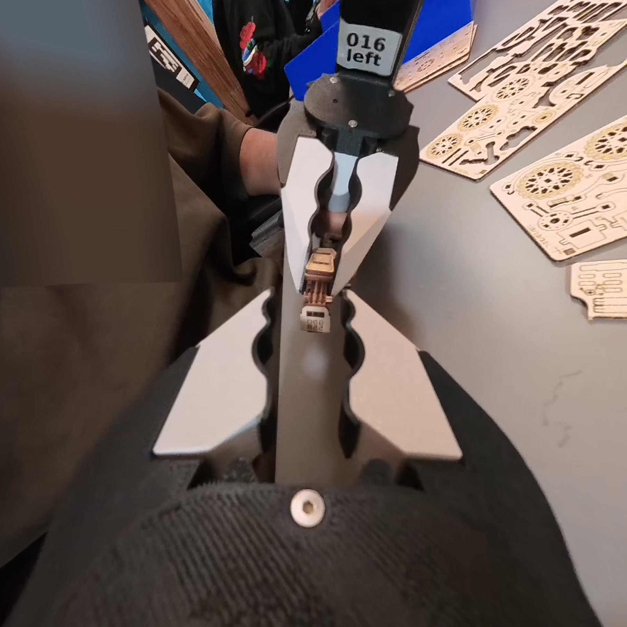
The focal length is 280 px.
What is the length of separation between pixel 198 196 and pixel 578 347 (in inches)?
12.42

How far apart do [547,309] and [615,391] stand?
48 mm

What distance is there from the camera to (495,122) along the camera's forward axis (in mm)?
253

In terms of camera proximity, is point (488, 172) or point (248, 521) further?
point (488, 172)

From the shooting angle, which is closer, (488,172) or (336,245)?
(336,245)

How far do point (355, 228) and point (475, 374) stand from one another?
10.6cm

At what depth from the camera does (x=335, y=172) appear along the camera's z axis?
20.3 centimetres

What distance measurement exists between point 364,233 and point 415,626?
15.3cm

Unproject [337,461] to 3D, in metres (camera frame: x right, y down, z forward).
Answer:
(0.014, 0.092, 0.173)

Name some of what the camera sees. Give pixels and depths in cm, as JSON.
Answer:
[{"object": "grey table", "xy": [480, 343], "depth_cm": 16.3}]

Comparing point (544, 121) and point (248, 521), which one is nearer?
point (248, 521)

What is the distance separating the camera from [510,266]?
179mm

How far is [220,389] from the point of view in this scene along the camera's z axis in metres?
0.078

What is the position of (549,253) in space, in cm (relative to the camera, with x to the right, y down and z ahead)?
(13.8, -3.5, 16.6)

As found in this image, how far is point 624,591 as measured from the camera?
95 mm

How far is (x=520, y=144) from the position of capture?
0.223m

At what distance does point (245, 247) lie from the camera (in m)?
0.418

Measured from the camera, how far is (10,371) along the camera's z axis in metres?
0.139
